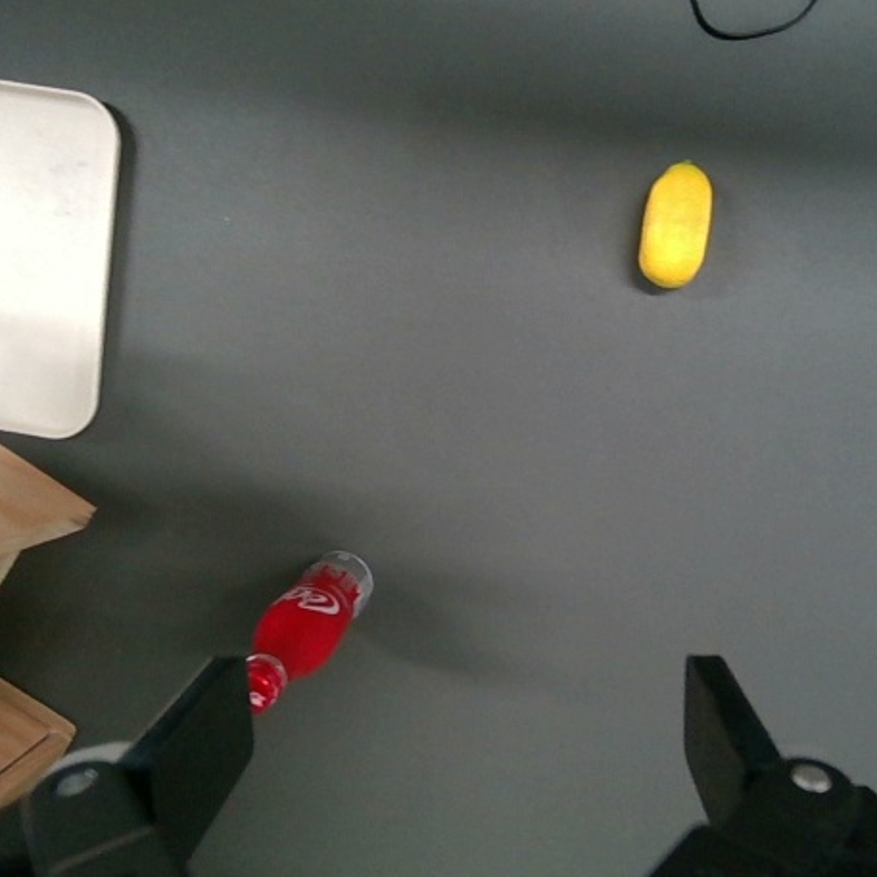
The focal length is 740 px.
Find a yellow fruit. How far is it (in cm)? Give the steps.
Location: (674, 223)
Opposite edges: (668, 289), (684, 161)
Size in pixels = √((684 - 668)² + (289 - 161)²) = 129 px
True size ≈ 9.0 cm
Depth = focal length × true size / size in pixels = 740 × 9.0 / 129 = 51.6 cm
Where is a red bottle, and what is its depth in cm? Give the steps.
Location: (311, 628)
Opposite edges: (275, 602), (330, 658)
Size in pixels = √((330 - 275)² + (658 - 602)²) = 78 px
True size ≈ 5.2 cm
Depth = focal length × true size / size in pixels = 740 × 5.2 / 78 = 49.3 cm
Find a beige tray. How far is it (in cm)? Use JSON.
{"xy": [0, 244], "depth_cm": 57.9}
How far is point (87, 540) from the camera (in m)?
0.608
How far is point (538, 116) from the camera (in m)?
0.554
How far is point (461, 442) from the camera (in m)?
0.587
